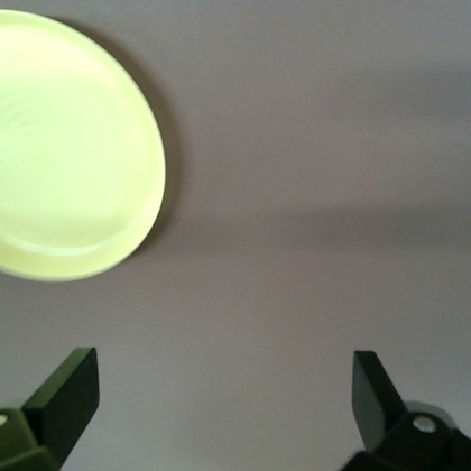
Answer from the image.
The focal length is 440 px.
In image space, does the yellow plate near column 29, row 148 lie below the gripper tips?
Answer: no
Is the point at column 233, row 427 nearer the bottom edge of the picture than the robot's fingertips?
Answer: yes
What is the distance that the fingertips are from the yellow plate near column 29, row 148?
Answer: 8.9 in
